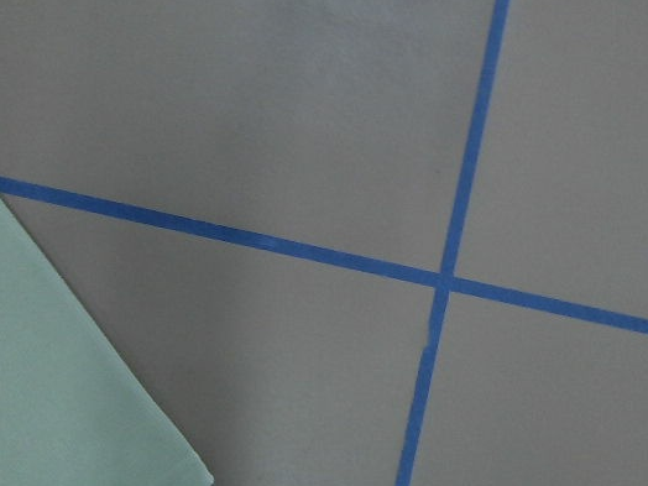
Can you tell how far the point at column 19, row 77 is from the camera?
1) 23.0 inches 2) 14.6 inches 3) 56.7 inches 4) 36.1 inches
2) 14.6 inches
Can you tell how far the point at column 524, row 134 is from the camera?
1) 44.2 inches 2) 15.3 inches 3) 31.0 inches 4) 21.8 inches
2) 15.3 inches
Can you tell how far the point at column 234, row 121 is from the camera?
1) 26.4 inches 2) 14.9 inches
2) 14.9 inches
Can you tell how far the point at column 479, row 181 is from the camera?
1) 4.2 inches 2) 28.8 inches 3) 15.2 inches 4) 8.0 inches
3) 15.2 inches
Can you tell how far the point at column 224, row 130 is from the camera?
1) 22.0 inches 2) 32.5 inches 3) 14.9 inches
3) 14.9 inches
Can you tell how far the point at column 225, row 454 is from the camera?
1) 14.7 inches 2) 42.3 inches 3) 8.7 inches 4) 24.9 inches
1) 14.7 inches
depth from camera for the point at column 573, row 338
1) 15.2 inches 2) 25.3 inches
1) 15.2 inches
